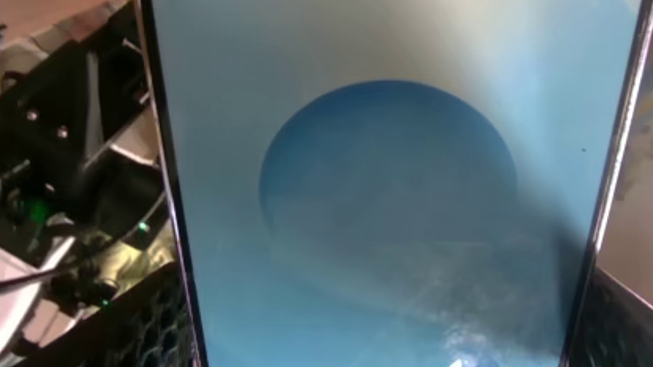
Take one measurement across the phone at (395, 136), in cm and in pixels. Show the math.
Physical size ≈ 7.0 cm
Opposite edges: (162, 136), (623, 136)
Size in pixels = 623 - 162 = 461 px
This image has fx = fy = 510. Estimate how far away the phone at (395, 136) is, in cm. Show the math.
Depth = focal length · physical size / size in pixels = 510 · 7.0 / 461 = 7.7 cm
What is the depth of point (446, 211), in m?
0.08
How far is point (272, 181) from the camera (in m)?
0.08
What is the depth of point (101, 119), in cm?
33.7
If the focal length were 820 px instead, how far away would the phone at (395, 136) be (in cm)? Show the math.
Depth = focal length · physical size / size in pixels = 820 · 7.0 / 461 = 12.5 cm
